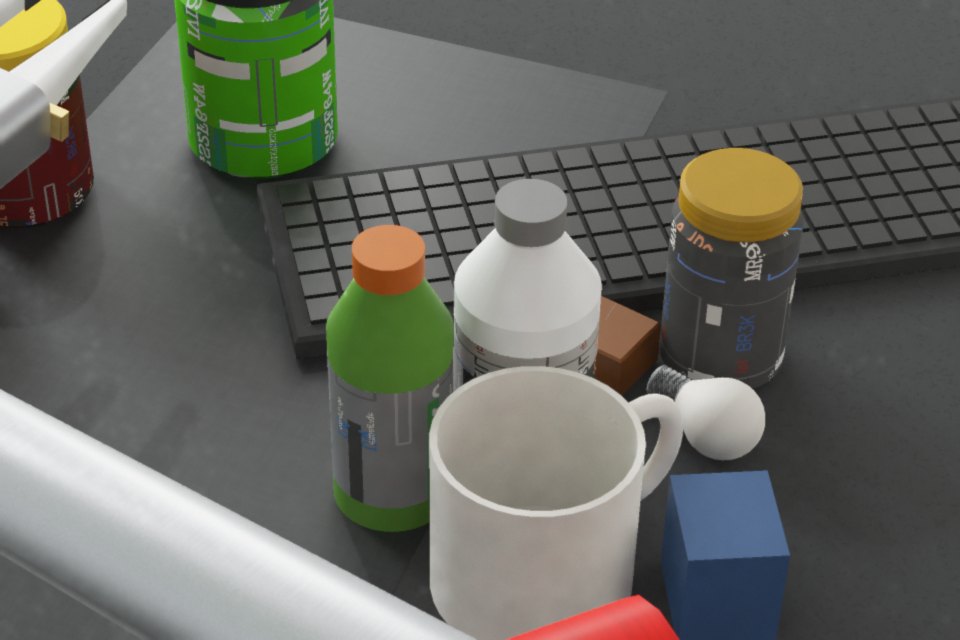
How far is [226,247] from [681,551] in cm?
33.5

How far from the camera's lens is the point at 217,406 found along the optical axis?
967 mm

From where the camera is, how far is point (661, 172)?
108.4 centimetres

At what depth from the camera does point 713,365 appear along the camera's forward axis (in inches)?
37.82

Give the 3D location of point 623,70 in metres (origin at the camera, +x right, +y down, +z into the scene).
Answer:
(0.084, -0.146, 1.188)

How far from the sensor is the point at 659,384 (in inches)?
37.34

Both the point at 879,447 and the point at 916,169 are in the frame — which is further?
the point at 916,169

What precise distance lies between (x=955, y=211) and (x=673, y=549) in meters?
0.307

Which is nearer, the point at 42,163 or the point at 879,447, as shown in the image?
the point at 879,447

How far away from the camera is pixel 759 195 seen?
918 millimetres

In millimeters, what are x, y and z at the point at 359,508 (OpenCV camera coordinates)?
(-53, 84, 903)

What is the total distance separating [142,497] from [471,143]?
559mm

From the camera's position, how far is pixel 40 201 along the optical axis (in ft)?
3.455

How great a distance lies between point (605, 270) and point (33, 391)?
0.288 meters

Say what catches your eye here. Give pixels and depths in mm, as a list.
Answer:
- bottle (387,381): 847 mm
- jar (731,267): 921 mm

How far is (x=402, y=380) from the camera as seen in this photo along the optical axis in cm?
84.8

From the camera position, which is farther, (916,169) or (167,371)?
(916,169)

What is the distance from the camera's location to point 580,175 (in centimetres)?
108.1
